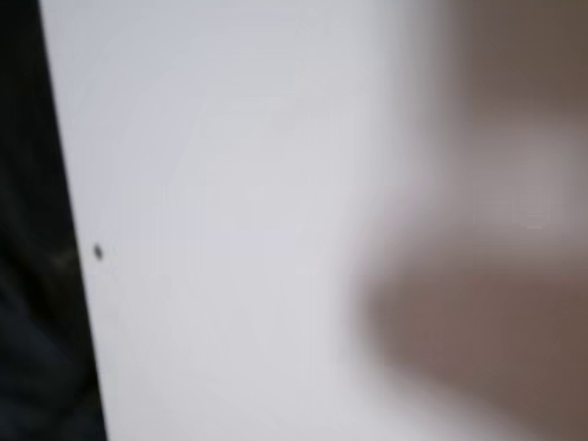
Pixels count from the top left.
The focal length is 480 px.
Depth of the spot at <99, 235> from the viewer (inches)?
about 10.3 in
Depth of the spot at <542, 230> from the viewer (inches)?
about 5.0 in
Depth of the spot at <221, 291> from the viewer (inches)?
about 8.4 in
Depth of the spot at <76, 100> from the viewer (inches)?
about 9.4 in
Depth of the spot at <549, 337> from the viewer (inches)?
about 5.2 in
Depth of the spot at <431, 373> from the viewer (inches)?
about 6.2 in
